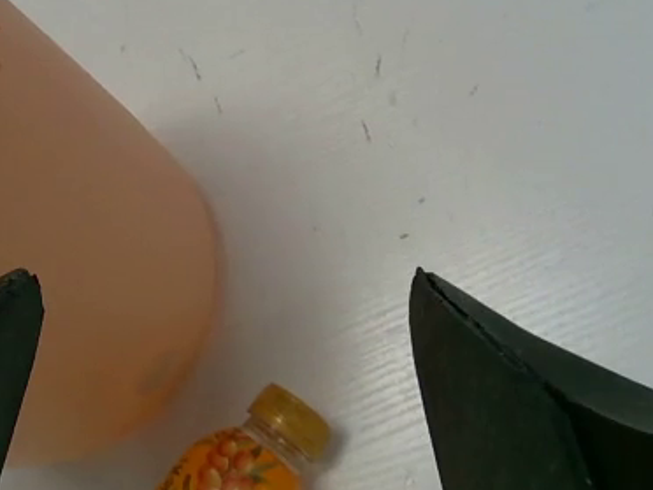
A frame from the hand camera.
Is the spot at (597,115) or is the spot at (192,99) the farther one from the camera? spot at (192,99)
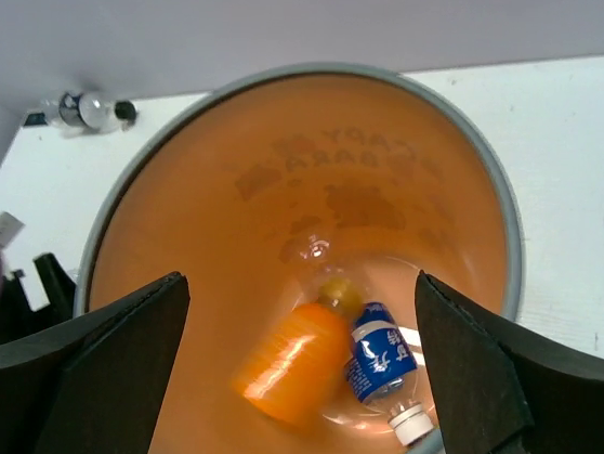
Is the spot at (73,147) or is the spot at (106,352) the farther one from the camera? spot at (73,147)
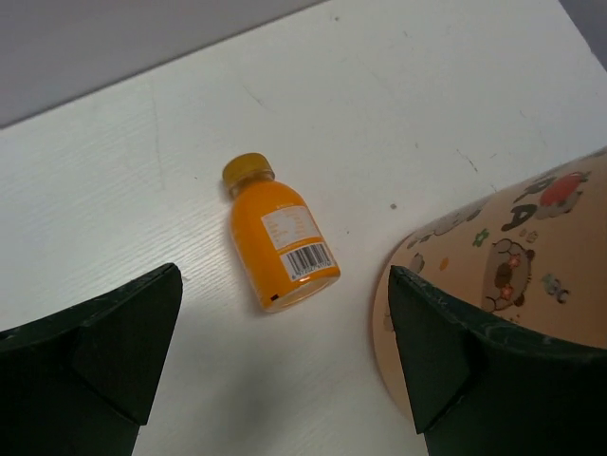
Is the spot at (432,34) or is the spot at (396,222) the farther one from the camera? spot at (432,34)
